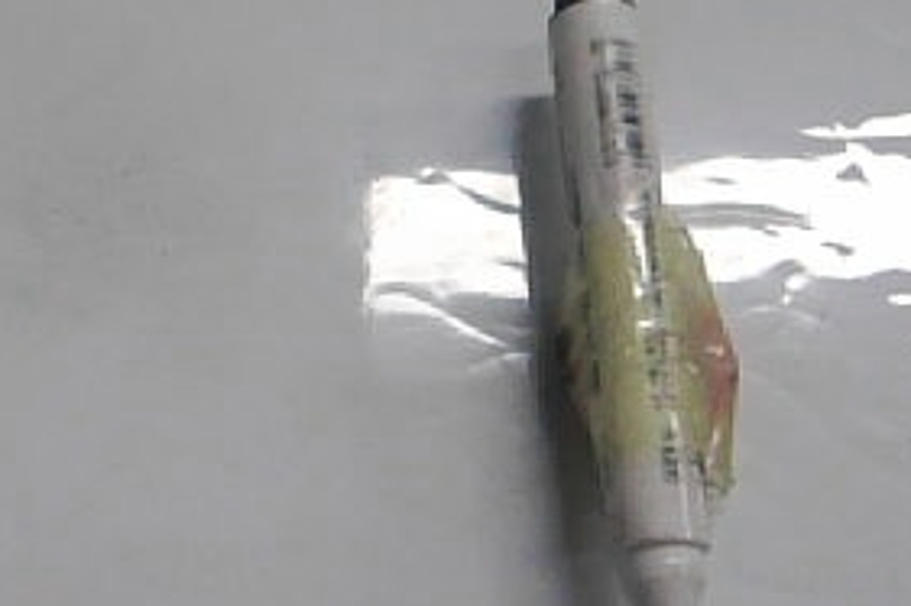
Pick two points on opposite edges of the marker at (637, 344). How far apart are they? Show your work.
Actual size ≈ 2.6 cm
Endpoints: (574, 360), (719, 324)
Apparent size = √((719 - 574)² + (360 - 324)²) = 149 px
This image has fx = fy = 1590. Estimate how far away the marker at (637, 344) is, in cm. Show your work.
Distance from the camera = focal length × actual size / apparent size = 1590 × 2.6 / 149 = 27.7 cm
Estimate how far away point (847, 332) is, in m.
0.289
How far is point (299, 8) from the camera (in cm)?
31.2
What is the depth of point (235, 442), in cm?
27.8
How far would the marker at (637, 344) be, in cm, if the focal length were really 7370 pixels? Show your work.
Distance from the camera = focal length × actual size / apparent size = 7370 × 2.6 / 149 = 128.6 cm
